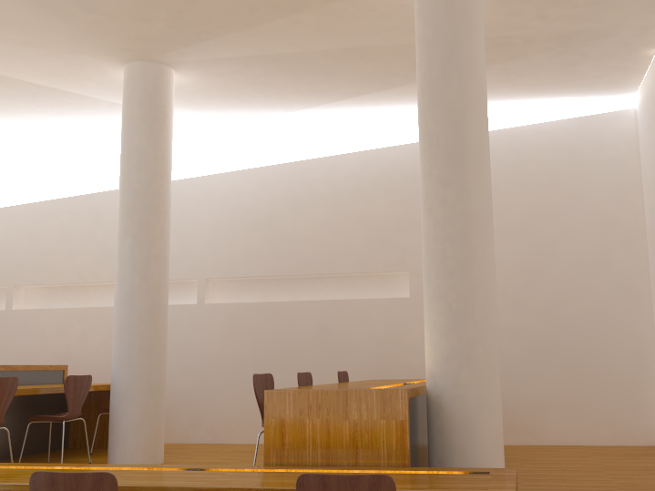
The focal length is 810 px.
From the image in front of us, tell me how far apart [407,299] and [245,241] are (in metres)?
1.78

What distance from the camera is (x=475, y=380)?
4478mm

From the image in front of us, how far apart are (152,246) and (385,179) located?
2601 millimetres

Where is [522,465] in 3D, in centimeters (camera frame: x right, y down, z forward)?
(142, 160, 591)

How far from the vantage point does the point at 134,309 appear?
21.2ft

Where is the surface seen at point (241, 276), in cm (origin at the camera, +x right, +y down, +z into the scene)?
(-87, 31, 829)

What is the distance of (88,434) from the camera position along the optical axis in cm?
786

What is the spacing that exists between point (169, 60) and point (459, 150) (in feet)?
10.1

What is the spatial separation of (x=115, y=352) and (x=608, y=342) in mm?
4347

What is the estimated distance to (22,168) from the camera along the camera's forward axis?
921cm

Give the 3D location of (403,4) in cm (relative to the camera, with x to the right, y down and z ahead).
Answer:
(52, -167, 551)

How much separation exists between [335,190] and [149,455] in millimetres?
3195

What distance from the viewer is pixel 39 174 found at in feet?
30.0

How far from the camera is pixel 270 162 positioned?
8.53 m

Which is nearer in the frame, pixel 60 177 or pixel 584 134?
pixel 584 134

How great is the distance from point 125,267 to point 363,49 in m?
2.58

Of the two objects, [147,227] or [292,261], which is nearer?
[147,227]

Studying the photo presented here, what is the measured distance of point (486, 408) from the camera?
4.47m

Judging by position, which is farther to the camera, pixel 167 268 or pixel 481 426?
pixel 167 268

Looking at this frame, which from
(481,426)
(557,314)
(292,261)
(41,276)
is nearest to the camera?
(481,426)

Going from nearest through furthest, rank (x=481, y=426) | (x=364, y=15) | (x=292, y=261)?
(x=481, y=426) < (x=364, y=15) < (x=292, y=261)

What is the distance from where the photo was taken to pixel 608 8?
18.2 ft

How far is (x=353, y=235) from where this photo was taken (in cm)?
807
